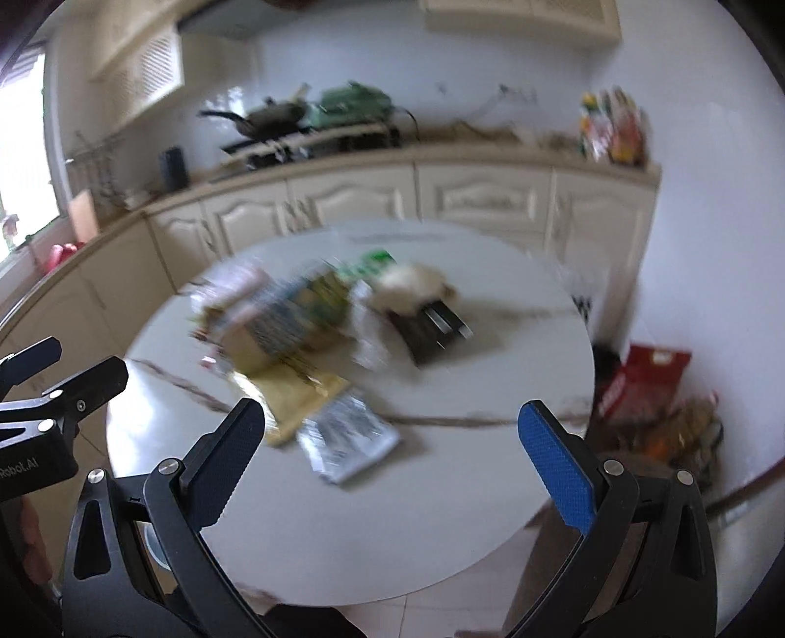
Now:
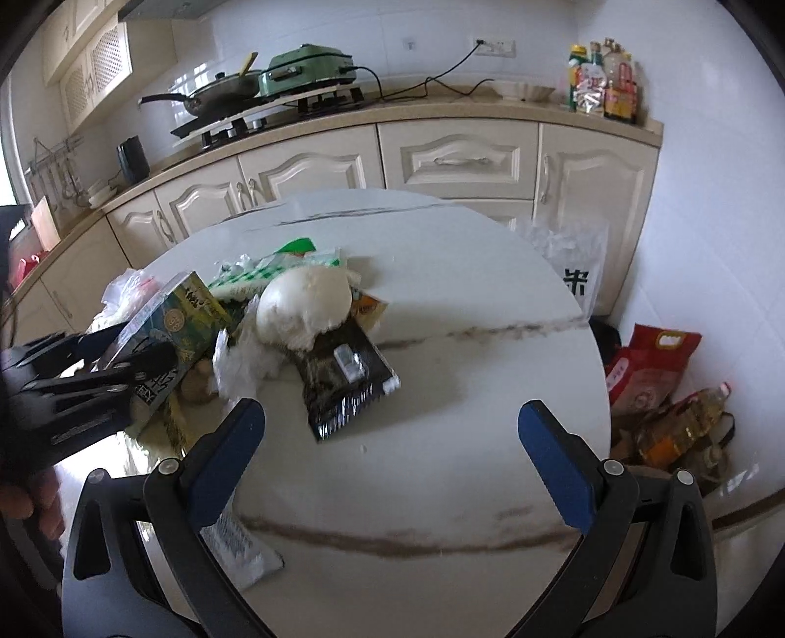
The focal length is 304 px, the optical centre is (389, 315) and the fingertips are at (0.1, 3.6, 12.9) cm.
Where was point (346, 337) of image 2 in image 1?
[435, 310]
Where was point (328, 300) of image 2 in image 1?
[428, 283]
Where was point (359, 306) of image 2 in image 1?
[441, 292]
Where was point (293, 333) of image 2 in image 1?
[406, 302]
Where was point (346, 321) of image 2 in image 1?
[436, 301]
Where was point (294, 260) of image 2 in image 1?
[378, 264]
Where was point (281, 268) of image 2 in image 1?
[373, 268]
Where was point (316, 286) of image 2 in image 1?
[421, 275]
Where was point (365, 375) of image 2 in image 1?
[450, 328]
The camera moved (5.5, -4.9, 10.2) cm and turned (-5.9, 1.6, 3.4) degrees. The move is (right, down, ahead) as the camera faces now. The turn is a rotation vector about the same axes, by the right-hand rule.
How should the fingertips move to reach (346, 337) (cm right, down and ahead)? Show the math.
In image 1: (435, 310)
Lens distortion: small
Without the rotation = (435, 310) rotated by (5.9, -1.6, -3.4) degrees = (425, 276)
Disparity in x = 425 - 346 = 79 px
Pixels from centre = 425 - 389 = 36 px
Depth = (focal length * move right - pixels from centre * move ahead) / disparity = (304 * 5.5 - 36 * 10.2) / 79 = (1672 - 367.2) / 79 = 1304.8 / 79 = 16.5 cm
Right of the camera = (x - centre x) * depth / focal length = (346 - 389) * 16.5 / 304 = -2.3 cm
Down from the camera = (y - centre y) * depth / focal length = (337 - 315) * 16.5 / 304 = 1.2 cm
Offset = (right, down, depth) - fingertips = (-2.3, 1.2, 16.5) - (0.1, 3.6, 12.9) = (-2.4, -2.4, 3.6) cm
Is that point where the fingertips would close? no
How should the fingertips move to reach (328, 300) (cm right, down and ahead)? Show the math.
In image 1: (428, 283)
Lens distortion: small
Without the rotation = (428, 283) rotated by (5.9, -1.6, -3.4) degrees = (417, 249)
Disparity in x = 417 - 328 = 89 px
Pixels from centre = 417 - 389 = 28 px
Depth = (focal length * move right - pixels from centre * move ahead) / disparity = (304 * 5.5 - 28 * 10.2) / 89 = (1672 - 285.6) / 89 = 1386.4 / 89 = 15.6 cm
Right of the camera = (x - centre x) * depth / focal length = (328 - 389) * 15.6 / 304 = -3.1 cm
Down from the camera = (y - centre y) * depth / focal length = (300 - 315) * 15.6 / 304 = -0.8 cm
Offset = (right, down, depth) - fingertips = (-3.1, -0.8, 15.6) - (0.1, 3.6, 12.9) = (-3.2, -4.4, 2.7) cm
Is that point where the fingertips would close? no
